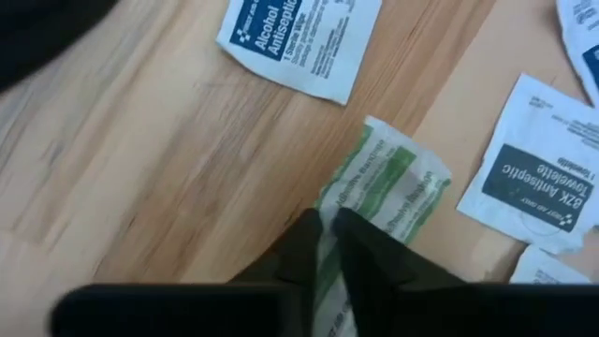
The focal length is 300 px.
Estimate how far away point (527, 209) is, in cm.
11.0
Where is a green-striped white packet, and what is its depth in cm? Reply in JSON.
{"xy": [380, 187], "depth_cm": 10.7}
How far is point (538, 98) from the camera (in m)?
0.108
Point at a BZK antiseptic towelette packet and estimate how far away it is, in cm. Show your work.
Position in the image: (541, 180)
Opposite edges: (517, 238), (580, 102)
Apparent size = √((580 − 517)² + (238 − 102)²) = 150 px
True size ≈ 5.4 cm
Distance = focal length × true size ÷ apparent size = 300 × 5.4 ÷ 150 = 10.8 cm
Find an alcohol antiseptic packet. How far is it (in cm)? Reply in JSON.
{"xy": [299, 37], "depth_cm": 10.3}
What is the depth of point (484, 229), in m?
0.110
